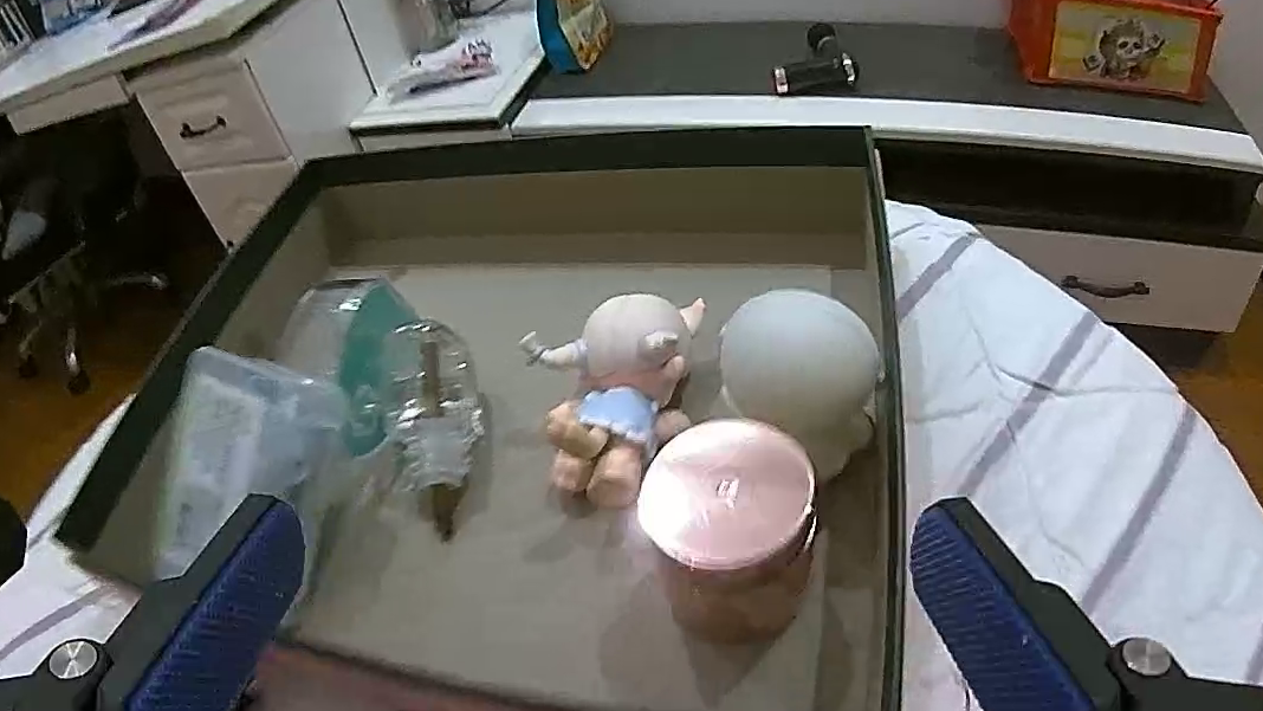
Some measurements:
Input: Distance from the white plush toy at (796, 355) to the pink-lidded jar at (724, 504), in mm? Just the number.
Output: 46
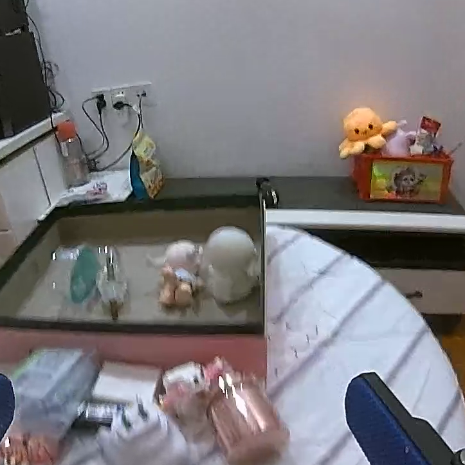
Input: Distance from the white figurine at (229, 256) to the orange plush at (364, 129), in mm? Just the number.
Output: 990
